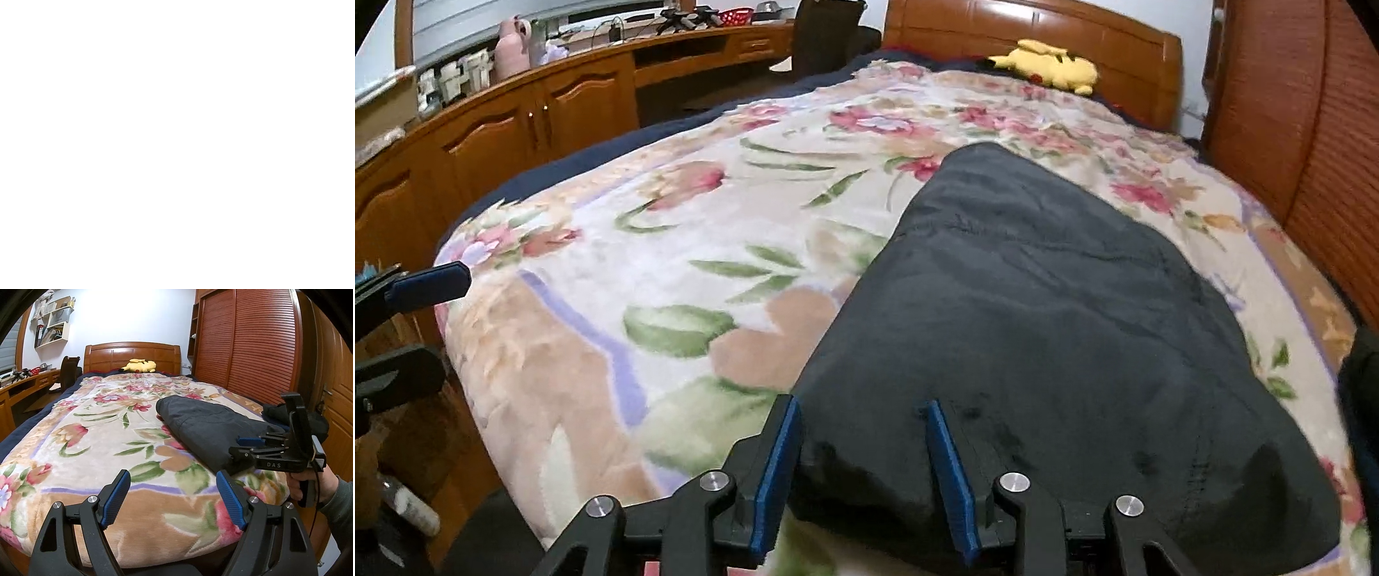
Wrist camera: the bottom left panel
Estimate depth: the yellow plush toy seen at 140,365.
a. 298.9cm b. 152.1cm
b. 152.1cm
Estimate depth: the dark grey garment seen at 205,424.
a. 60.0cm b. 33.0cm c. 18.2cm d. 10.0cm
b. 33.0cm
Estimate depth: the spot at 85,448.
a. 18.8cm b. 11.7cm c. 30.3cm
c. 30.3cm
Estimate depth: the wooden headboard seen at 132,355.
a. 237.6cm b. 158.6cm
b. 158.6cm
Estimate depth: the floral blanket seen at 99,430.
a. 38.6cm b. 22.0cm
a. 38.6cm
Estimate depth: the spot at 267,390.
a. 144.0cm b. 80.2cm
b. 80.2cm
